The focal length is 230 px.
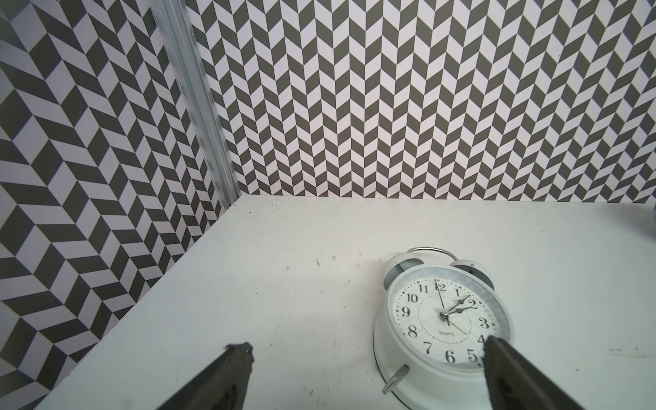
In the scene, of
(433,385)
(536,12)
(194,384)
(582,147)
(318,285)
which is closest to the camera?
(194,384)

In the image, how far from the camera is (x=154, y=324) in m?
0.248

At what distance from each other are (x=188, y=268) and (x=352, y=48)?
401 millimetres

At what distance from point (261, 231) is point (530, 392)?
1.166 feet

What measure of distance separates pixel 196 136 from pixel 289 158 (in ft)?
0.603

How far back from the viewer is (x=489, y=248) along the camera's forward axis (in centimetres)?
33.5

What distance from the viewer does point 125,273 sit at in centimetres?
31.9

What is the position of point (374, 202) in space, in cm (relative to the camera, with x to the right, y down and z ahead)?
(7.4, -1.5, 44.0)

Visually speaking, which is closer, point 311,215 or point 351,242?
point 351,242

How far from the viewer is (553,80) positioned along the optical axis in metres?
0.378

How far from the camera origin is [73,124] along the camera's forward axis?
0.256 m

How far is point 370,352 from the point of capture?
0.221 metres

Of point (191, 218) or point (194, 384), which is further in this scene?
point (191, 218)

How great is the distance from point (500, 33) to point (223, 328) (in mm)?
538

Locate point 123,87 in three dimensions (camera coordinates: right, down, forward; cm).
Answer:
(-28.4, -15.4, 30.6)

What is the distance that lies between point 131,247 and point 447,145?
0.547 metres

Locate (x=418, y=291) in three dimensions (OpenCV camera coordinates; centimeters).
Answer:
(8.1, 7.5, 22.7)

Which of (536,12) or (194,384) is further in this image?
(536,12)

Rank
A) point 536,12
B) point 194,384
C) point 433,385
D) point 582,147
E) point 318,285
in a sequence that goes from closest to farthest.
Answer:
point 194,384, point 433,385, point 318,285, point 536,12, point 582,147

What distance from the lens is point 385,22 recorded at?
0.360 meters

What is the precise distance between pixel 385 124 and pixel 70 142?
1.423ft

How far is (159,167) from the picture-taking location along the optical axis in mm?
366

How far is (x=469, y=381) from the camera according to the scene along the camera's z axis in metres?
0.171
